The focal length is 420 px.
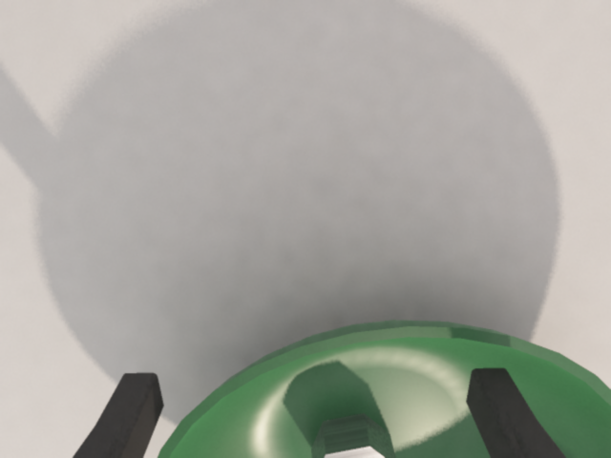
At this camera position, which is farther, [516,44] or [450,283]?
[450,283]

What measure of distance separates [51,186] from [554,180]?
14.1 cm

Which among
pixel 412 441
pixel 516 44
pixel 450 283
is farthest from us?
pixel 412 441

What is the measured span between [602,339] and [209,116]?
146 mm

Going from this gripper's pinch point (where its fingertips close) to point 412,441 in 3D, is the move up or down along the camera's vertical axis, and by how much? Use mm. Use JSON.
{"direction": "down", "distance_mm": 36}

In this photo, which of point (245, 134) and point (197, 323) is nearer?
point (245, 134)

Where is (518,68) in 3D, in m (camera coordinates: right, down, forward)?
(0.054, -0.041, 0.105)

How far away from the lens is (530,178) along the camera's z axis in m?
0.117

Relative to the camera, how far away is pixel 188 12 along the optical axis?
0.323 ft

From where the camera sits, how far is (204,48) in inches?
4.00

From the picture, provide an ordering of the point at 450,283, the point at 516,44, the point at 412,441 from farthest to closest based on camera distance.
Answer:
the point at 412,441 → the point at 450,283 → the point at 516,44

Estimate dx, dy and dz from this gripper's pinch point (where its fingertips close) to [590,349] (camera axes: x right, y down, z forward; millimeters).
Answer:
(96, -1, 32)

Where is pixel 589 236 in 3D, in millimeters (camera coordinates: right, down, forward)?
(85, 2, 125)

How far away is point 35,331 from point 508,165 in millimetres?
154

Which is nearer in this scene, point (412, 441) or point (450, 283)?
point (450, 283)

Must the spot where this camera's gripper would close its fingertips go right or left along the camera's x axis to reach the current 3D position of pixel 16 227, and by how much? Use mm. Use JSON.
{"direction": "left", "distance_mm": 85}

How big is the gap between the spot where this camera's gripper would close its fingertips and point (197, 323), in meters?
0.046

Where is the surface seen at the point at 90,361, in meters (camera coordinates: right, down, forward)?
(-0.073, 0.045, 0.141)

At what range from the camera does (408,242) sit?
0.125 meters

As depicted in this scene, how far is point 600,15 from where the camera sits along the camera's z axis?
10.1 cm

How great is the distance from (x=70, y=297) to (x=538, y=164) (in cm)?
14.4

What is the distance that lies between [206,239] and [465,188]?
0.249ft

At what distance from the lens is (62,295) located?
0.426 ft

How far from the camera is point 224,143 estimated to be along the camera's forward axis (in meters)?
0.111

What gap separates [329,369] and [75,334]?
0.084 m

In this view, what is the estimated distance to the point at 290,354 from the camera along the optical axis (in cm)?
9.6

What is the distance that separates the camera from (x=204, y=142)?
0.111 meters
